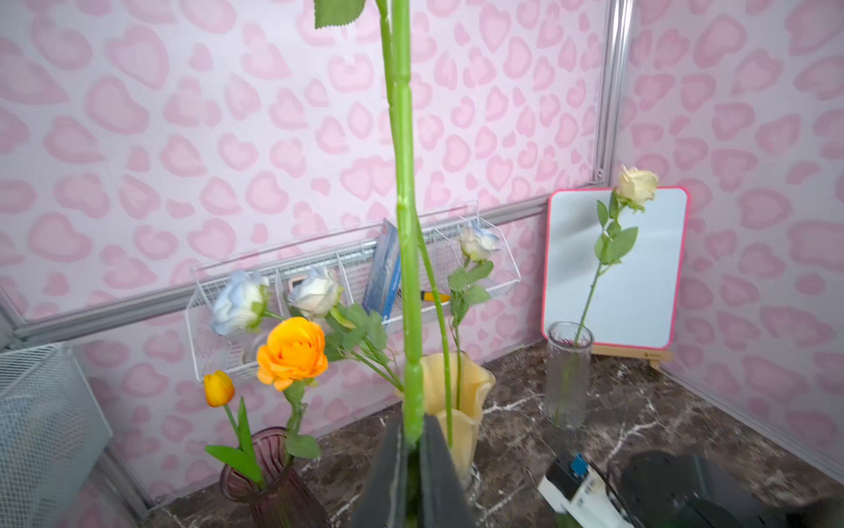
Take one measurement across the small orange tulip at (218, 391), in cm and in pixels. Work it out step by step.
Real span ≈ 4.1 cm
Edges: (213, 373), (223, 404)
Span in pixels = √((223 - 213)² + (404 - 373)²) = 33 px
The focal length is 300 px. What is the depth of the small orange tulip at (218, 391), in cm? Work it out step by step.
Distance from the camera = focal length × real span / span in pixels = 300 × 4.1 / 33 = 37.3 cm
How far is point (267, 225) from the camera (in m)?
0.545
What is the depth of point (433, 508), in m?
0.060
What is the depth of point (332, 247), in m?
0.586
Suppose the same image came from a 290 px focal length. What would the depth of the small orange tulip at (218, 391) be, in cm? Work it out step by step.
Distance from the camera = focal length × real span / span in pixels = 290 × 4.1 / 33 = 36.0 cm
